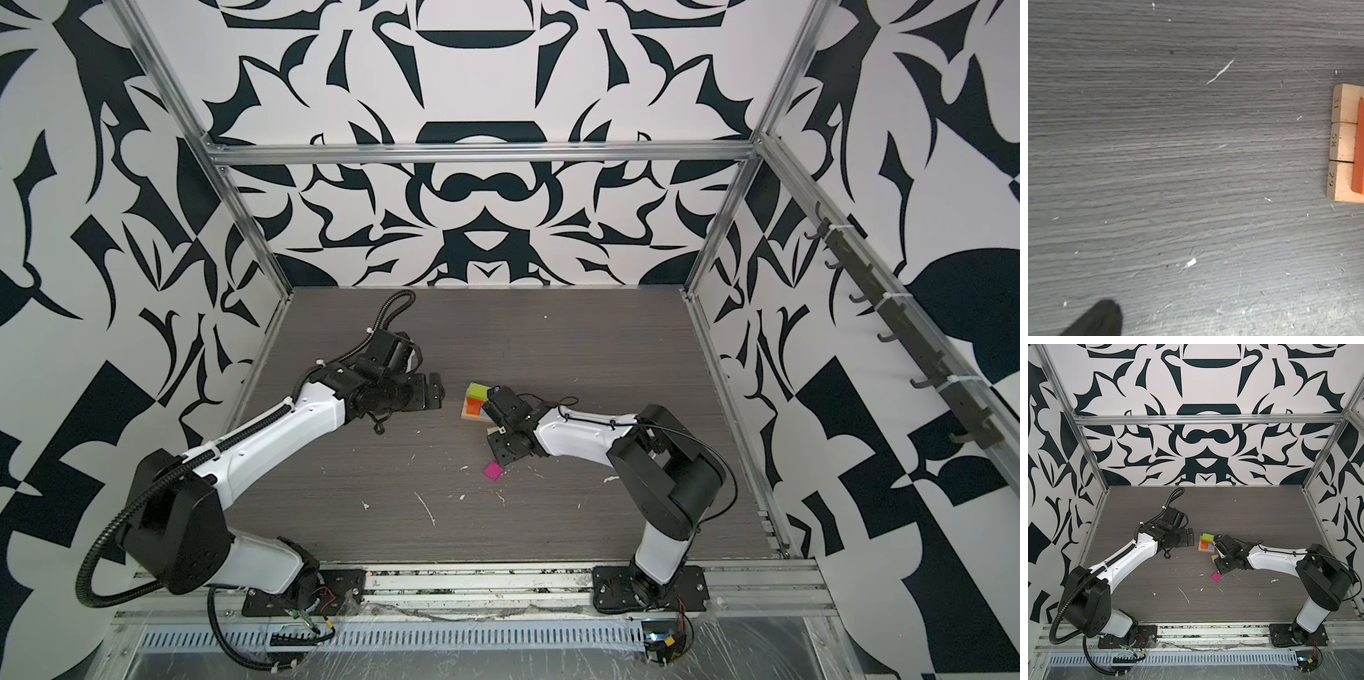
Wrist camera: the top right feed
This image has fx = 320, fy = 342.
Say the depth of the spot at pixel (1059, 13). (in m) 0.208 m
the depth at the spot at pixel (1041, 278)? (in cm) 21.6 cm
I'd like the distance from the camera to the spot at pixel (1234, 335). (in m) 0.221 m
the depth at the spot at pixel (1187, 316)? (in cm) 21.9 cm
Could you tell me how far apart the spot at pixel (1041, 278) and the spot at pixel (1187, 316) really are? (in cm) 8.7 cm
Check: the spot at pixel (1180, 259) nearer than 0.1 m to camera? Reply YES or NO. NO
